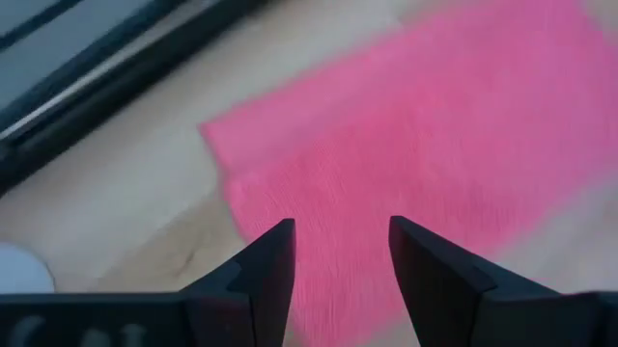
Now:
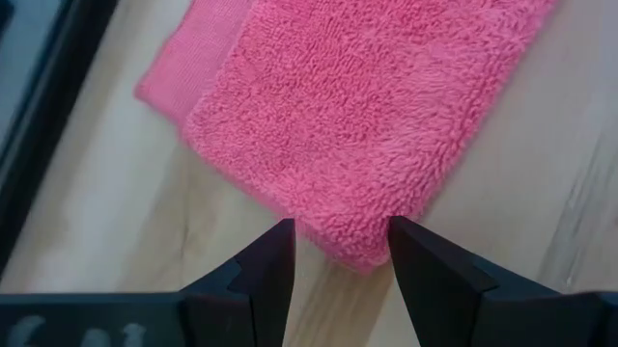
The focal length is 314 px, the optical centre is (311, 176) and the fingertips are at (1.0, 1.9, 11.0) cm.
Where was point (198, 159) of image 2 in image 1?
[226, 208]
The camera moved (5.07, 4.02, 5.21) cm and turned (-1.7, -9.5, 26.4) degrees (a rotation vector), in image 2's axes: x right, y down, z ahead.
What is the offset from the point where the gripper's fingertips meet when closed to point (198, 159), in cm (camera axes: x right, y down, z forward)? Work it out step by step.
Match in image 1: (226, 208)
Lens distortion: small
Corrected for the turn = (226, 208) rotated by (1.7, 9.5, -26.4) degrees = (298, 220)
Parallax in x = 298 - 198 = 100 px
Pixels from centre = 298 - 311 = -13 px
Depth = (focal length · move right - pixels from centre · move ahead) / parallax = (314 · 5.07 - (-13) · 5.21) / 100 = (1591.98 - (-67.73)) / 100 = 1659.71 / 100 = 16.6 cm
Right of the camera = (x - centre x) · depth / focal length = (198 - 311) · 16.6 / 314 = -6.0 cm
Down from the camera = (y - centre y) · depth / focal length = (159 - 176) · 16.6 / 314 = -0.9 cm
From the fingertips = (right, down, depth) - fingertips = (-6.0, -0.9, 16.6) - (1.0, 1.9, 11.0) = (-7.0, -2.8, 5.6) cm
Would closing now pinch that exact spot? no
